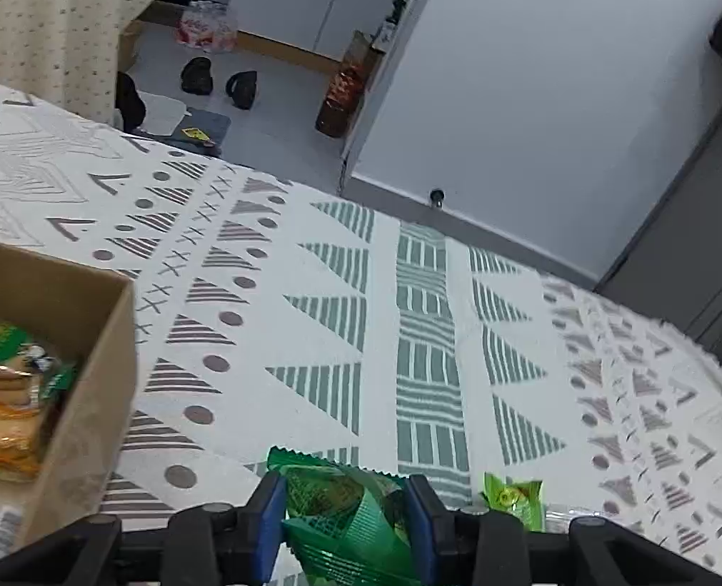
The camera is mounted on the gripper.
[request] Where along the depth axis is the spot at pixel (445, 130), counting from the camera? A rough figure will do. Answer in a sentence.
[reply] The spot at pixel (445, 130) lies at roughly 147cm from the camera.
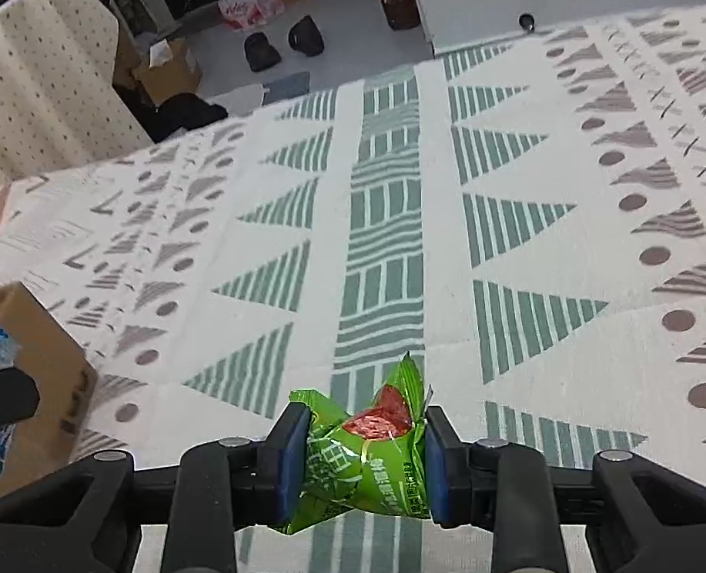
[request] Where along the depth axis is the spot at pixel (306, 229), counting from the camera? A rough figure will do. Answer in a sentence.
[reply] The spot at pixel (306, 229) lies at roughly 43cm from the camera.
